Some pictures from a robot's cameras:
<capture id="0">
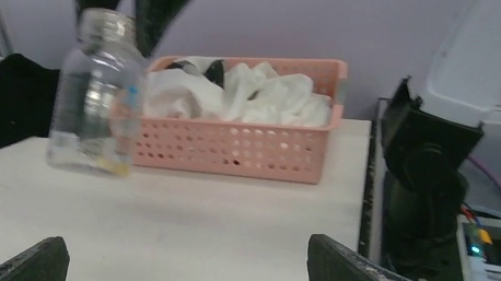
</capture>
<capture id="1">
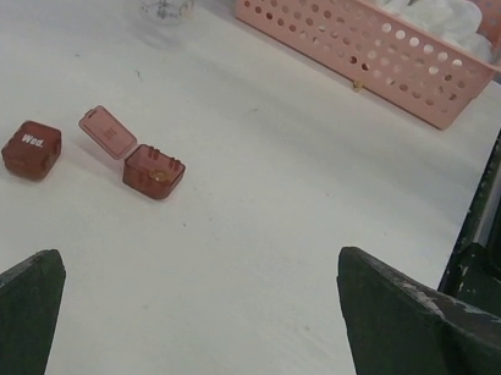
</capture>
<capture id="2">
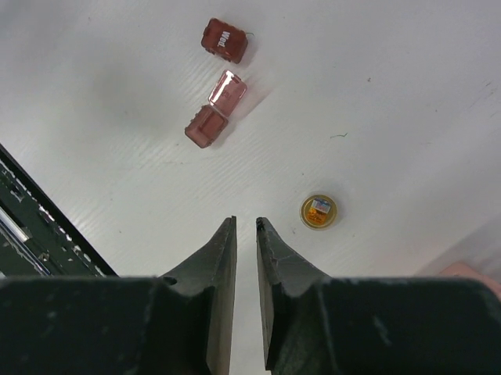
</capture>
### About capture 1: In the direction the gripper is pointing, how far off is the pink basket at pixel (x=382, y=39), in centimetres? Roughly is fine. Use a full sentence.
Along the tool axis, the pink basket at pixel (x=382, y=39) sits beyond the tool tip by 34 centimeters.

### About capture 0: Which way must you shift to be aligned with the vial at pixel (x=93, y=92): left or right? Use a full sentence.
Measured against the claw, the vial at pixel (x=93, y=92) lies left.

